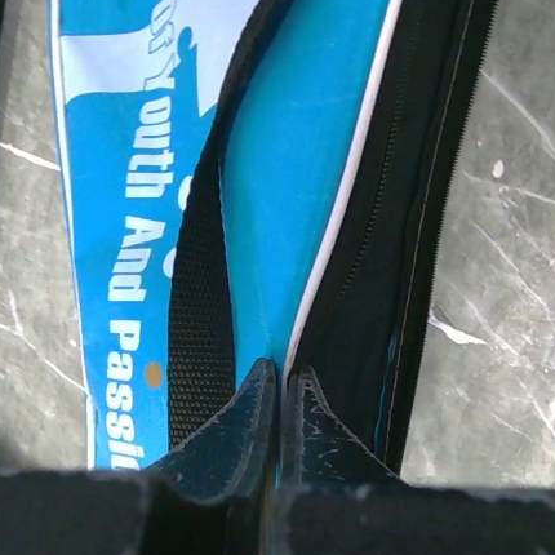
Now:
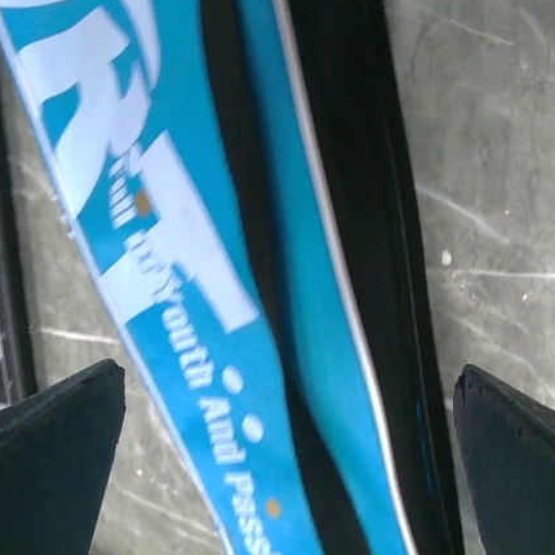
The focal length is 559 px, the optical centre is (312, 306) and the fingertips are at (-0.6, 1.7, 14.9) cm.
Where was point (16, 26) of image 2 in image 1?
out of view
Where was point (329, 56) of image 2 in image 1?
out of view
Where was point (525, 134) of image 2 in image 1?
out of view
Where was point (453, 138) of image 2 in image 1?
[548, 36]
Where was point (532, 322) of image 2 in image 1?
out of view
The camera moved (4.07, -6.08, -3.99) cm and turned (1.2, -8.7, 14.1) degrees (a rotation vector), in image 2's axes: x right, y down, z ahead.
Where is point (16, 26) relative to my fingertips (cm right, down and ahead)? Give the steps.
Match in image 1: out of view, so can't triangulate
Depth by eye ≈ 26.7 cm
Right of the camera ≈ -14.3 cm
Down from the camera ≈ -13.6 cm
From the fingertips = (right, down, depth) - fingertips = (-14.3, -13.6, 26.7) - (-0.6, 1.7, 14.9) = (-13.7, -15.3, 11.8) cm
Between the fingers? no
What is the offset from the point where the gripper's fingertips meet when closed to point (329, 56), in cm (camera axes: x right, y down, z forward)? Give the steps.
Match in image 1: out of view, so can't triangulate
Depth by eye ≈ 25.0 cm
Right of the camera = (x - centre x) * depth / focal length = (329 - 312) * 25.0 / 559 = 0.8 cm
Down from the camera = (y - centre y) * depth / focal length = (56 - 306) * 25.0 / 559 = -11.2 cm
From the fingertips = (right, down, depth) - fingertips = (0.8, -11.2, 25.0) - (-0.6, 1.7, 14.9) = (1.4, -12.9, 10.1) cm
Between the fingers? no
